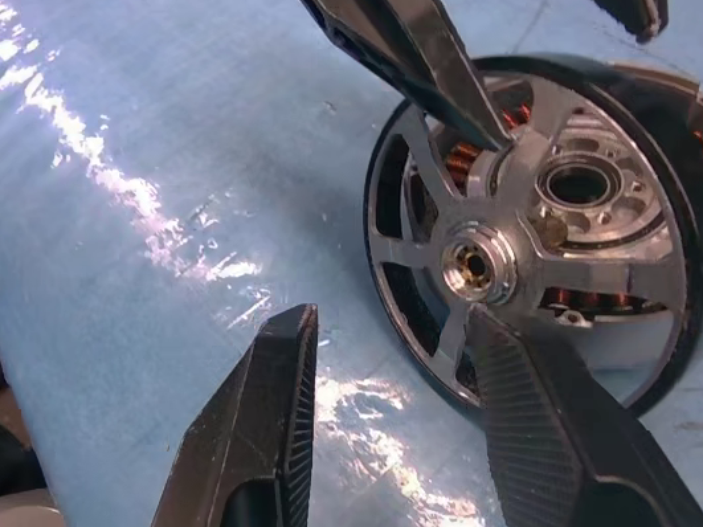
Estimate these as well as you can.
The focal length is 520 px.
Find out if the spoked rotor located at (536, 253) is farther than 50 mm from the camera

yes

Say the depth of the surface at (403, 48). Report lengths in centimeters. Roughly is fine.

Its depth is about 10 cm.

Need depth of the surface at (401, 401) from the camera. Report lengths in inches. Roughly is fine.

The surface at (401, 401) sits about 6 in away.

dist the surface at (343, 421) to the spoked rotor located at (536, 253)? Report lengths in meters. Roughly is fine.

Just about 0.07 m.

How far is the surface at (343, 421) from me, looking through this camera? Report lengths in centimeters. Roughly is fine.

Estimated at 14 cm.

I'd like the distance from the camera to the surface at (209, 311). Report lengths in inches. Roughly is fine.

The camera is 7 in from the surface at (209, 311).

